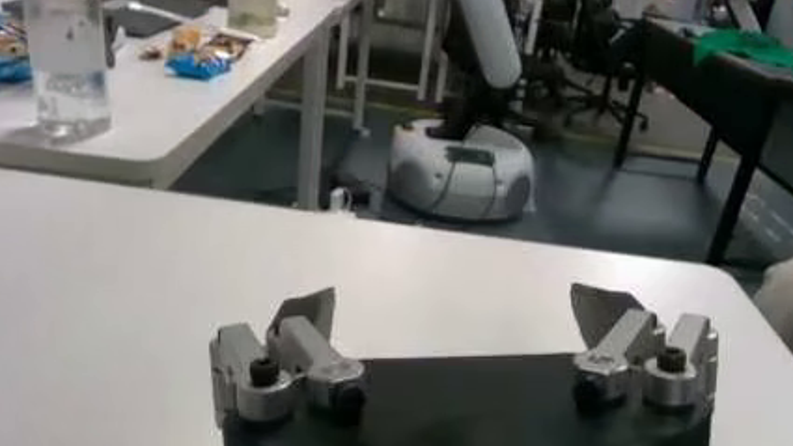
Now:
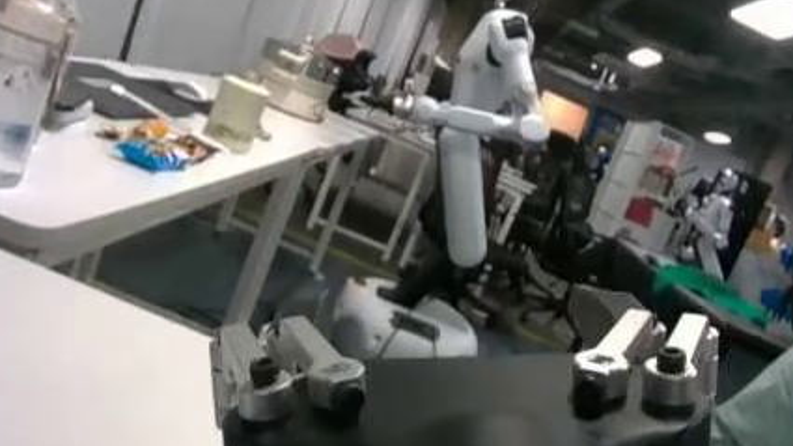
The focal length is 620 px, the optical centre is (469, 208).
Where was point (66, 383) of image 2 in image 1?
[246, 278]
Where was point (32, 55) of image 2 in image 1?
[76, 1]
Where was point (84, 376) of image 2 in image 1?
[256, 269]
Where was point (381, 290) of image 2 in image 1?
[429, 130]
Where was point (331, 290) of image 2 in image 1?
[381, 142]
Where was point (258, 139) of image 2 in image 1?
[279, 17]
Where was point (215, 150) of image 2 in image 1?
[248, 41]
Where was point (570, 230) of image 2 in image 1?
[596, 22]
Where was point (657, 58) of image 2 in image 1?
out of view
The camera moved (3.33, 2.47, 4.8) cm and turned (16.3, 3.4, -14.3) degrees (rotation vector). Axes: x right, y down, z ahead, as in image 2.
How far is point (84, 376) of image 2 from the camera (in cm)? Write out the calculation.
In image 1: (256, 269)
Lens distortion: small
Without the rotation = (256, 269) rotated by (-16.3, -3.4, 14.3) degrees = (168, 393)
Shift in x = 168 - 84 = 84 px
Pixels from centre = 168 - 469 = -301 px
Depth = (focal length · move right - pixels from centre · move ahead) / shift = (620 · 3.33 - (-301) · 4.8) / 84 = (2064.6 - (-1444.8)) / 84 = 3509.4 / 84 = 41.8 cm
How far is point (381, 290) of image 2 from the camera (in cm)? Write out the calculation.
In image 1: (429, 130)
Lens distortion: small
Without the rotation = (429, 130) rotated by (-16.3, -3.4, 14.3) degrees = (390, 294)
Shift in x = 390 - 381 = 9 px, too small to triangulate
Estimated depth ≈ 241.5 cm
